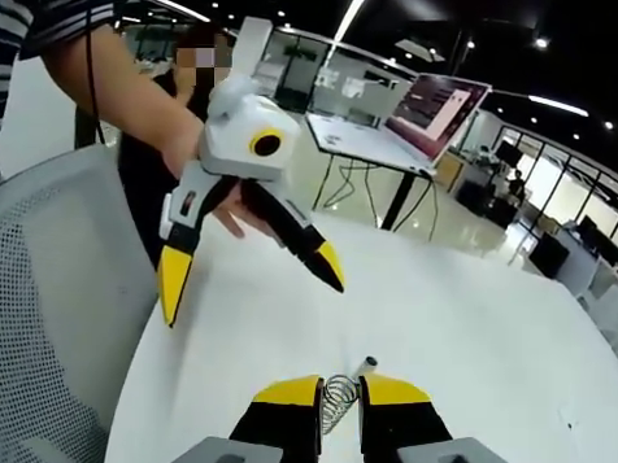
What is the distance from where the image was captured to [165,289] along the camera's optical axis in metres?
0.153

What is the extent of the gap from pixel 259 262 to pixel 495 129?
255.72 inches

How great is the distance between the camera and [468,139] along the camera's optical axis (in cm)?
489.4

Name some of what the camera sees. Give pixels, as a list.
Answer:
- spring (340, 402)

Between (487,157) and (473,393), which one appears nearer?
(473,393)

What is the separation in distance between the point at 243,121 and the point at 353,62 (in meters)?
5.695

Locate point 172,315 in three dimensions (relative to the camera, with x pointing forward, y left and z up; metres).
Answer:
(0.147, 0.085, -0.049)

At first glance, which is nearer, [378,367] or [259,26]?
[378,367]

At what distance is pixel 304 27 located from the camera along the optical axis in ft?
14.486

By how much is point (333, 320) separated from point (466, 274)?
1.243 feet

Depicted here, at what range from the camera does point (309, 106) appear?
514.4cm

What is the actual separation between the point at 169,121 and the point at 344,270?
0.317 meters

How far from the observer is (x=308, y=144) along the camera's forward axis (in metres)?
3.954

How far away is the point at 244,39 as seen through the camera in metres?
4.408

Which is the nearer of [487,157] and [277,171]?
[277,171]

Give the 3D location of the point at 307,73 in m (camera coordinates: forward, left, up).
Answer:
(4.833, 0.099, 3.159)

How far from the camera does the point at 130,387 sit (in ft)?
0.567

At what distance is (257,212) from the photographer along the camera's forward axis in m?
0.273
